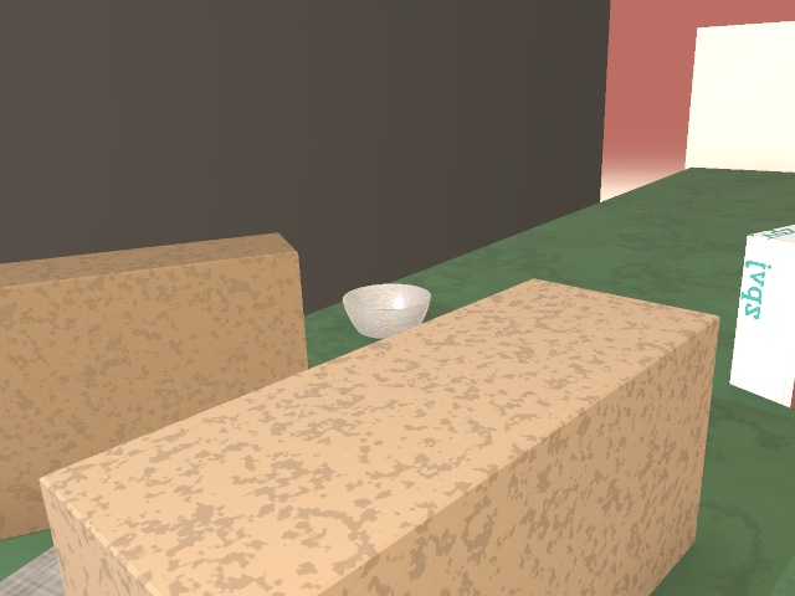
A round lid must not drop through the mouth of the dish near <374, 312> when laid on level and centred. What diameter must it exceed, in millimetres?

68 millimetres.

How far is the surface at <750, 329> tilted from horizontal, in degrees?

90 degrees.

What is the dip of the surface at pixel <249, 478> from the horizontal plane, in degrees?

0 degrees.

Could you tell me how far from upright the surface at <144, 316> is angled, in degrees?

0 degrees.

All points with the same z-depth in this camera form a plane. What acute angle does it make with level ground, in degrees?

72 degrees.

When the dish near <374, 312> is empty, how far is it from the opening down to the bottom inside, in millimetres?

20 millimetres.

